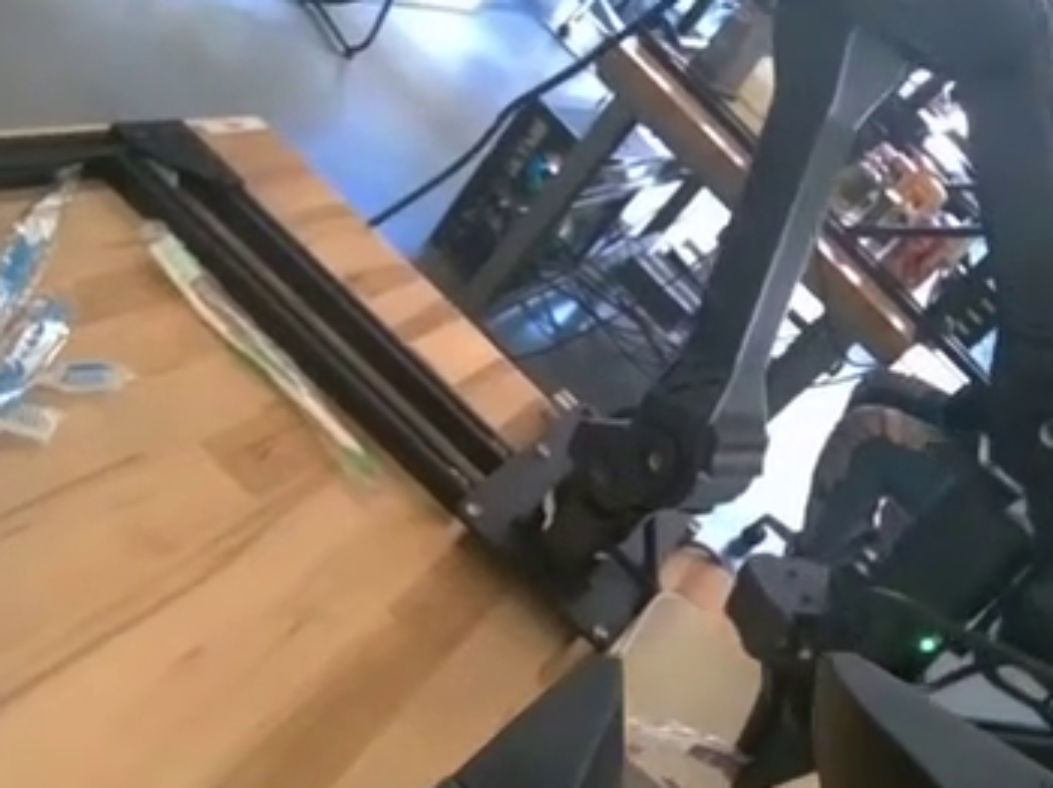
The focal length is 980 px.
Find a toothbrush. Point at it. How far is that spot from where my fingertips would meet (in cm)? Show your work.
Where the fingertips would meet: pixel (737, 681), depth ≈ 11.0 cm
Toothbrush: pixel (169, 251), depth ≈ 58.5 cm
Ahead = object depth - fingertip depth = 58.5 - 11.0 = 47.5 cm
Right of the fingertips ≈ -29.9 cm
Down from the fingertips ≈ -17.6 cm
Distance = √(ahead² + right² + down²) = √(47.5² + (-29.9)² + (-17.6)²) = 58.8 cm
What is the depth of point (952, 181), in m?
2.058
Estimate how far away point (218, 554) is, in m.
0.478
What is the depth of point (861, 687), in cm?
9.5
